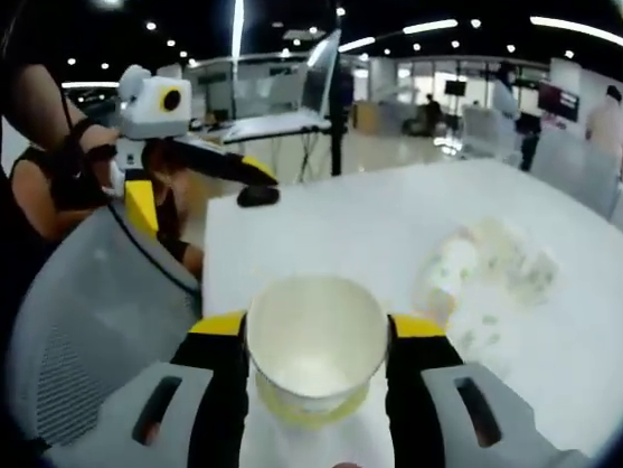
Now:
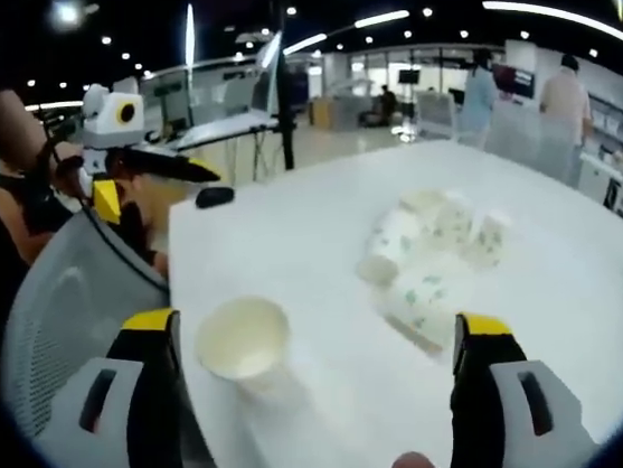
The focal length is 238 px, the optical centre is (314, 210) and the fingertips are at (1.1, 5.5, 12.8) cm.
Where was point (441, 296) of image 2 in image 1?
[499, 340]
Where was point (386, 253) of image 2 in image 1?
[446, 286]
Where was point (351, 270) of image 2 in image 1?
[404, 297]
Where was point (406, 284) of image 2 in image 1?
[464, 323]
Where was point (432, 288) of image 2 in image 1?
[489, 330]
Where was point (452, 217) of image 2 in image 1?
[509, 251]
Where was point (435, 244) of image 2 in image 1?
[490, 277]
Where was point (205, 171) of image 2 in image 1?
[259, 173]
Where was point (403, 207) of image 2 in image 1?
[465, 236]
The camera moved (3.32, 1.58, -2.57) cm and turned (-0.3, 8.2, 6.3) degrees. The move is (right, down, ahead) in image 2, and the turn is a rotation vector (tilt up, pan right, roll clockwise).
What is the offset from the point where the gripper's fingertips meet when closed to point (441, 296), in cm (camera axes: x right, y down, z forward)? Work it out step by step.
In image 1: (499, 340)
Lens distortion: too large to triangulate
Depth by eye: about 18.4 cm
Right of the camera: about 11.5 cm
Down from the camera: about 7.8 cm
From the fingertips = (right, down, depth) - fingertips = (11.5, 7.8, 18.4) - (1.1, 5.5, 12.8) = (10.4, 2.3, 5.6) cm
Between the fingers? no
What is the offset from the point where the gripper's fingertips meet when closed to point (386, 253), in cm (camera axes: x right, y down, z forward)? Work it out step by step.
In image 1: (446, 286)
Lens distortion: too large to triangulate
Depth by eye: about 26.0 cm
Right of the camera: about 8.2 cm
Down from the camera: about 4.9 cm
From the fingertips = (right, down, depth) - fingertips = (8.2, 4.9, 26.0) - (1.1, 5.5, 12.8) = (7.1, -0.6, 13.2) cm
Between the fingers? no
